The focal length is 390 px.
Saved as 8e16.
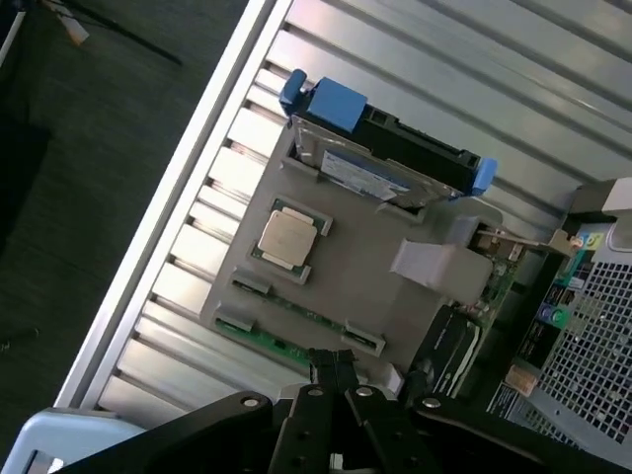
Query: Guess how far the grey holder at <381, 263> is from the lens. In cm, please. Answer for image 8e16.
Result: 35.4
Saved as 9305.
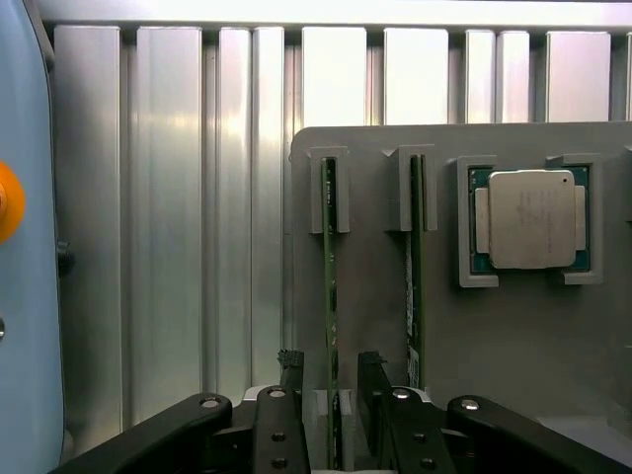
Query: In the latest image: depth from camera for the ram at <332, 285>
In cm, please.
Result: 16.8
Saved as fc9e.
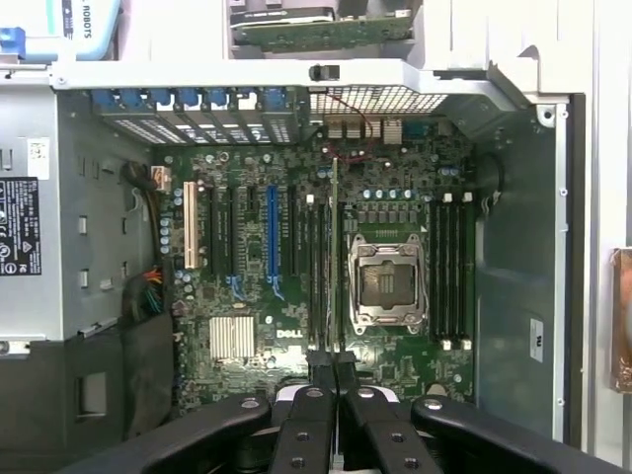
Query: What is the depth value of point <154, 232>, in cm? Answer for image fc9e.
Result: 38.8
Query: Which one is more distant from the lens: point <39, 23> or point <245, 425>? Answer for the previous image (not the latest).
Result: point <39, 23>
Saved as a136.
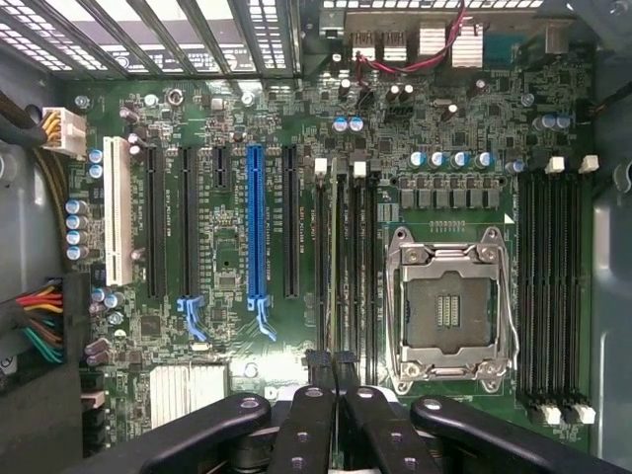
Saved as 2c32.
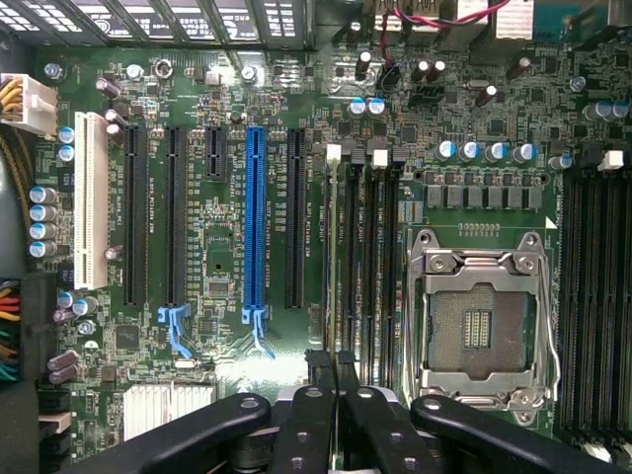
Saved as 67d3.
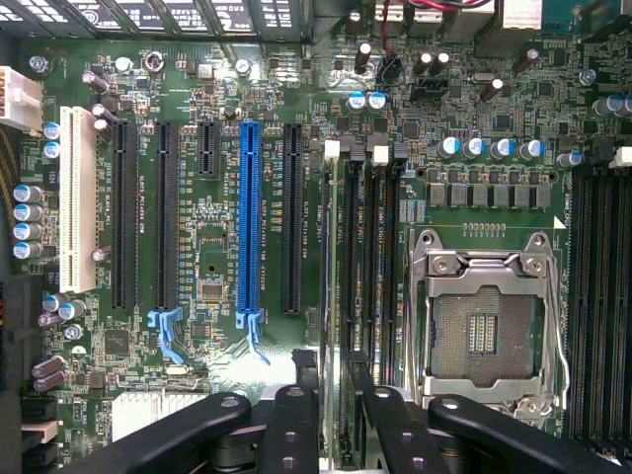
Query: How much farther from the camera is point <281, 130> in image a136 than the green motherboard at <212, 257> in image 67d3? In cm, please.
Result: 4.3
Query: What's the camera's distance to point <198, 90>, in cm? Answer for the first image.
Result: 119.9
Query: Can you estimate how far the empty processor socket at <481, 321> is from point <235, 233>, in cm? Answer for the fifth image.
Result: 13.4
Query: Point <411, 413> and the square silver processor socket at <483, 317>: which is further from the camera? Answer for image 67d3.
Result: square silver processor socket at <483, 317>
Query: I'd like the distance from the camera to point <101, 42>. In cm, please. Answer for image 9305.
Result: 18.2
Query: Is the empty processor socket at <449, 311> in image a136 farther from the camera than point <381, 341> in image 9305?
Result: yes
